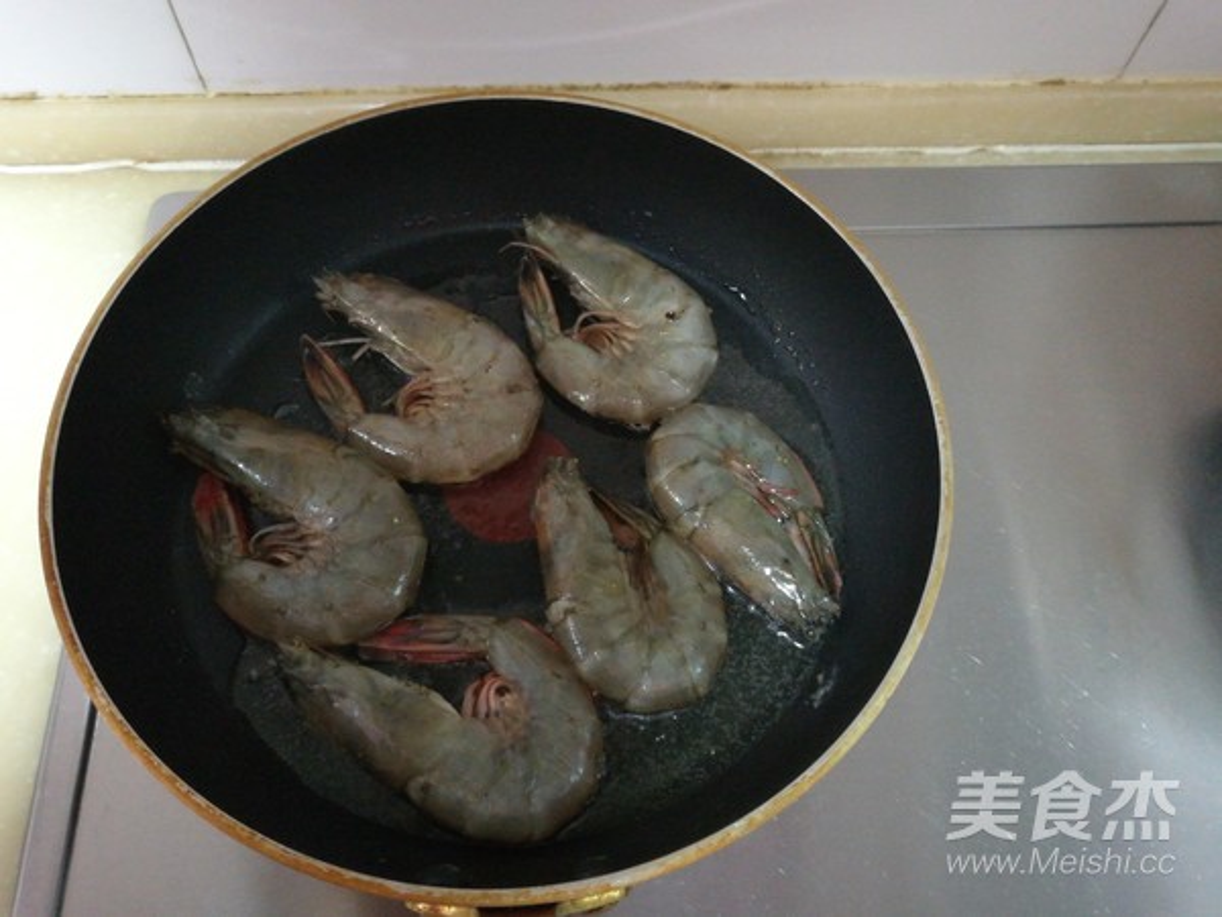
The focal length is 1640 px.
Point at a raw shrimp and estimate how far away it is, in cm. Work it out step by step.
Pixel: (471, 746)
Opposite edges: (284, 661), (597, 771)
Span in pixels = √((597 - 284)² + (771 - 661)²) = 332 px
Real span ≈ 10.1 cm
Distance = focal length · real span / span in pixels = 1640 · 10.1 / 332 = 49.9 cm
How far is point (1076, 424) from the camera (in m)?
0.580
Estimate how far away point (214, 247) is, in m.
0.548
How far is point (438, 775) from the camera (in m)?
0.489
